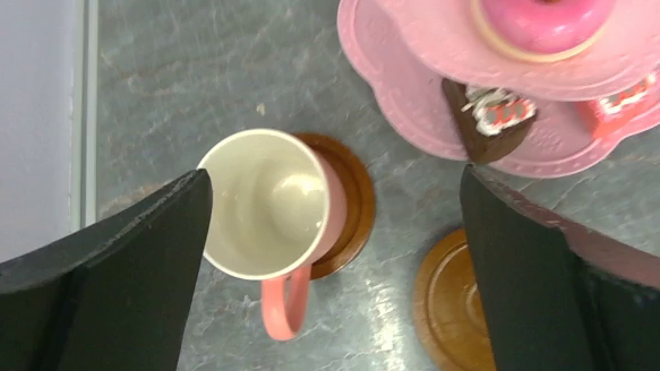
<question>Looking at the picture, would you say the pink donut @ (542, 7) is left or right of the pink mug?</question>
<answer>Right.</answer>
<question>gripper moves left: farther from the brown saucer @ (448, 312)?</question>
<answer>Yes.</answer>
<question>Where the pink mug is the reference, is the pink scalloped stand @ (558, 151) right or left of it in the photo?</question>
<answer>Right.</answer>
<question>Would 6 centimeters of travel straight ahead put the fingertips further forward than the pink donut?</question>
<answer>No.</answer>
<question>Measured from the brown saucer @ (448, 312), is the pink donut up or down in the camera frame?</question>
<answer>Up.</answer>
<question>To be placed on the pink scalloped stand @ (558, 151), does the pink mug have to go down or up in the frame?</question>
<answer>Up.</answer>
